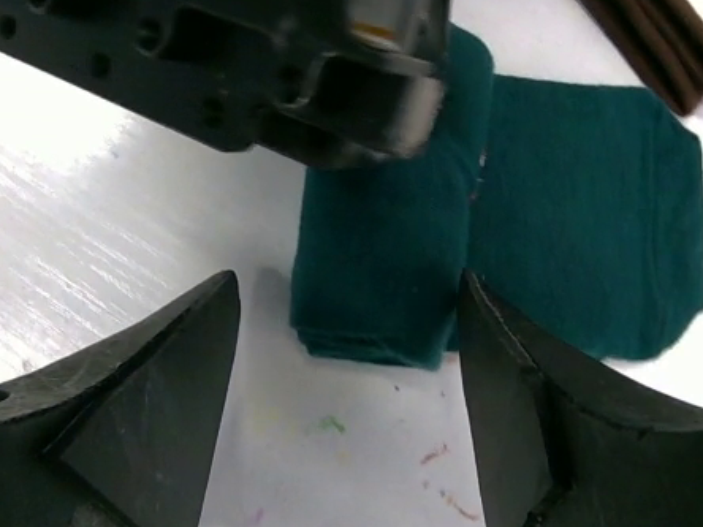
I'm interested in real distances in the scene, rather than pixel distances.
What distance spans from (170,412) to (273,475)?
0.075m

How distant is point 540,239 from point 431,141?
50 millimetres

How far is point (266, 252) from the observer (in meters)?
0.173

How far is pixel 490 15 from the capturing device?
19.1 cm

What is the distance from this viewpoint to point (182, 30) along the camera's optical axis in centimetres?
7.0

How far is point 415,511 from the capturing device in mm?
177

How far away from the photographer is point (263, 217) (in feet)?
0.569

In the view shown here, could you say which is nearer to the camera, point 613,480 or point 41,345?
point 613,480

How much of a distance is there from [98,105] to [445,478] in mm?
141

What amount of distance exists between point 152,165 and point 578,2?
5.72 inches

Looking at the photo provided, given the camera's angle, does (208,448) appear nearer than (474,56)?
Yes

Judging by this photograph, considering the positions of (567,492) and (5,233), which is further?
(5,233)

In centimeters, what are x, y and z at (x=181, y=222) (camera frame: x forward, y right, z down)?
(16.9, -4.6, -1.1)

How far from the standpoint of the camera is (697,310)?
19.2cm

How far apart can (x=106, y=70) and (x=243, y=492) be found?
121 mm

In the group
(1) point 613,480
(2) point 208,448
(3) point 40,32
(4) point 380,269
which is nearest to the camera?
(1) point 613,480

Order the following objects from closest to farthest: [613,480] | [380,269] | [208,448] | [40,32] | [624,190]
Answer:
[613,480] → [40,32] → [208,448] → [380,269] → [624,190]

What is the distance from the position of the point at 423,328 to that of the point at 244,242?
0.054m

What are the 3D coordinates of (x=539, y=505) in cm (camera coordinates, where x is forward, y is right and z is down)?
(8.0, 2.4, 3.0)

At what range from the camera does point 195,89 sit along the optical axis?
7.5 centimetres

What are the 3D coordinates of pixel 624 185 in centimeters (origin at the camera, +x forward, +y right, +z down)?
(18.9, 8.5, -2.4)

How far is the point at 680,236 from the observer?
191mm

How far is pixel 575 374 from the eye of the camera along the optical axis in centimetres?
8.8
